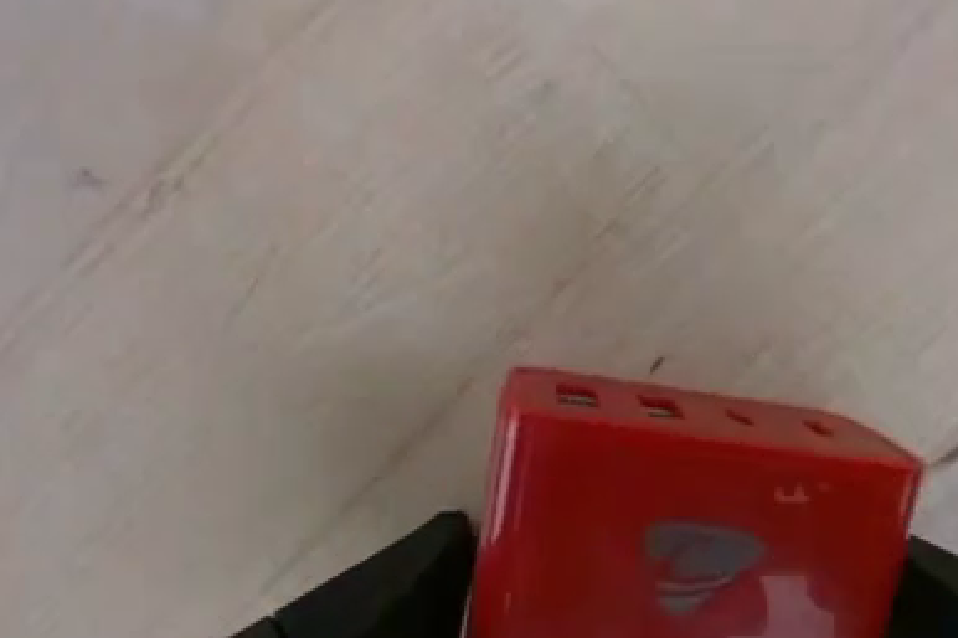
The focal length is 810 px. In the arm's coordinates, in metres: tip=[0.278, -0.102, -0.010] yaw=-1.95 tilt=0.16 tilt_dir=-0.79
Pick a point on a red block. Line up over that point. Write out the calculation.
Red block: pixel (678, 619)
Where the gripper would land: (657, 555)
Gap right in the picture ≈ -0.001 m
Gap up in the picture ≈ 0.003 m
Picture right, in the arm's axes = (cos(yaw), sin(yaw)) = (cos(-1.95), sin(-1.95)) = (-0.370, -0.929)
Picture up, in the arm's axes = (-sin(yaw), cos(yaw)) = (0.929, -0.370)
Move = gap right * picture right + gap up * picture up = -0.001 * (-0.370, -0.929) + 0.003 * (0.929, -0.370) = (0.003, 0.000) m
Goal = tip + move = (0.278, -0.102) + (0.003, 0.000) = (0.281, -0.102) m
Distance to move = sqrt(0.003^2 + 0.000^2) = 0.003 m
Lined up before moving (within 0.02 m)? 0.003 < 0.02, so yes
